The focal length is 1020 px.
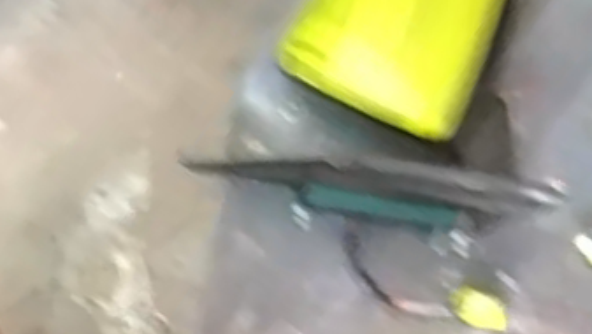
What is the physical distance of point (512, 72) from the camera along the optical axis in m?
0.808

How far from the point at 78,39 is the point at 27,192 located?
0.818 feet

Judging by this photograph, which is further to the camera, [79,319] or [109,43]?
[109,43]

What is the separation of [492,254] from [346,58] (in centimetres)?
17.3

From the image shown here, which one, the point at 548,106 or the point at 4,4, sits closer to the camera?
the point at 548,106

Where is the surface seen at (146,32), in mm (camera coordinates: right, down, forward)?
(-216, -195, 1527)

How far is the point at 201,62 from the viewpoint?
1.474 metres

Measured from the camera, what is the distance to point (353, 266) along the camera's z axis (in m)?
0.700

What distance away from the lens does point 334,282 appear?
708 mm

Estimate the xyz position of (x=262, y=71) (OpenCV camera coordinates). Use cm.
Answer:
(-2.5, -7.2, 78.6)

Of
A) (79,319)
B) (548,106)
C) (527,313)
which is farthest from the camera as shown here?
(79,319)

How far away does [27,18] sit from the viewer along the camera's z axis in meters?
1.563

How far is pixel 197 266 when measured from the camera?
4.428 feet

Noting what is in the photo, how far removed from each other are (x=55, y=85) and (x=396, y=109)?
0.956m

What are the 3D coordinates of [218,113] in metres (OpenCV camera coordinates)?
(-0.105, -0.073, 1.424)

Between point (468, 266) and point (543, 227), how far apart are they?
63mm

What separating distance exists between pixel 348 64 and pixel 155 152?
0.793 m

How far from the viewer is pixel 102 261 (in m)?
1.373

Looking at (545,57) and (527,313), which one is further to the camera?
(545,57)

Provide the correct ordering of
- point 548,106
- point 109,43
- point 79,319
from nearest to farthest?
point 548,106, point 79,319, point 109,43

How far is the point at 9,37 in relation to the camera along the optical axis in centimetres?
155.5

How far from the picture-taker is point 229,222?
75.5cm

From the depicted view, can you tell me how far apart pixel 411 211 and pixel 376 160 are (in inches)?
1.93
